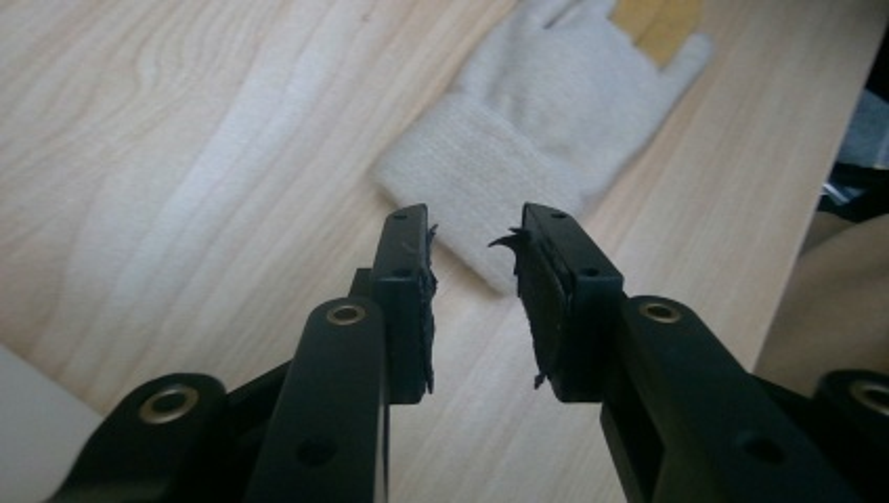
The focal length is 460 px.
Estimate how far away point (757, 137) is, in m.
0.241
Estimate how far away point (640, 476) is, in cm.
7.0
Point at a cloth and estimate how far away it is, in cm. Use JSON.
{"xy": [554, 105], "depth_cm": 18.2}
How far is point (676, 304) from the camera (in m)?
0.078
